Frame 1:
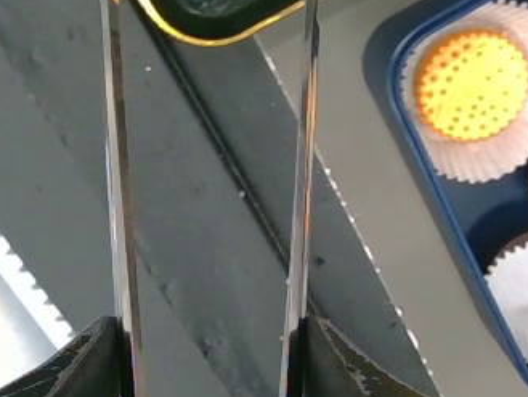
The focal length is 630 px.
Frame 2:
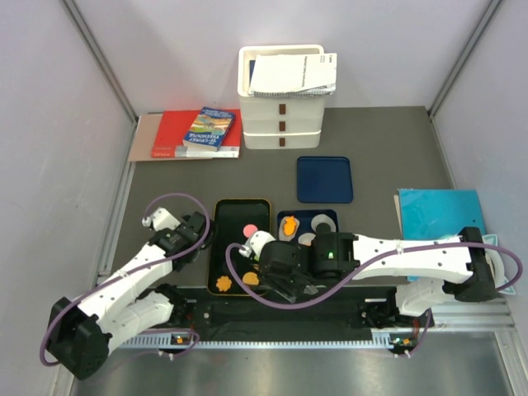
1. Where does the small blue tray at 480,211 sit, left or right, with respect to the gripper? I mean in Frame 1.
That's right.
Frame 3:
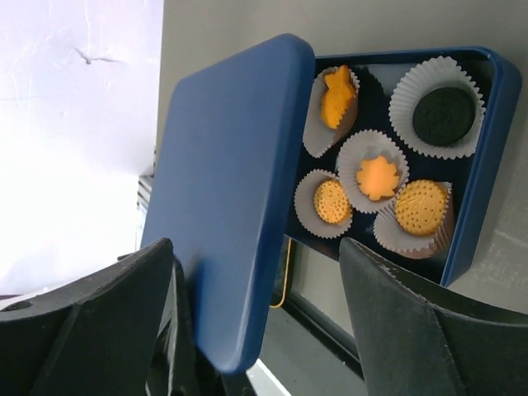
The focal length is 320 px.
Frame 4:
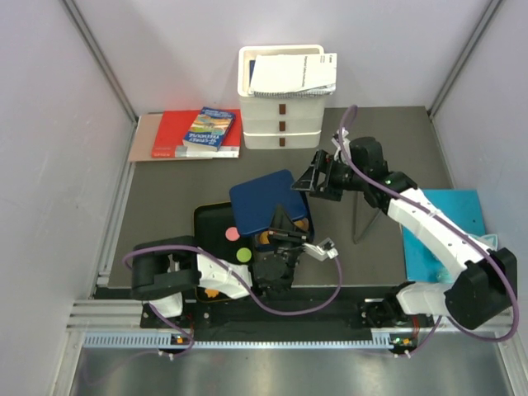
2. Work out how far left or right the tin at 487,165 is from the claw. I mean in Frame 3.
16 cm to the right.
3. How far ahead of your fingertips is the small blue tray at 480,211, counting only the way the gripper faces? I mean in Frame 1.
I'd say 13 cm.
